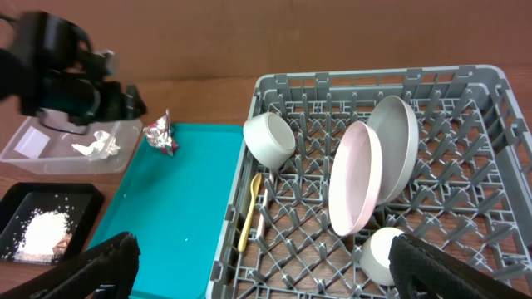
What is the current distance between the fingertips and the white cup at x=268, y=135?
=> 40.9 centimeters.
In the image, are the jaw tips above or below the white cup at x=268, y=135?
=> Below.
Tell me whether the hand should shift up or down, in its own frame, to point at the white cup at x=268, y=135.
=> Down.
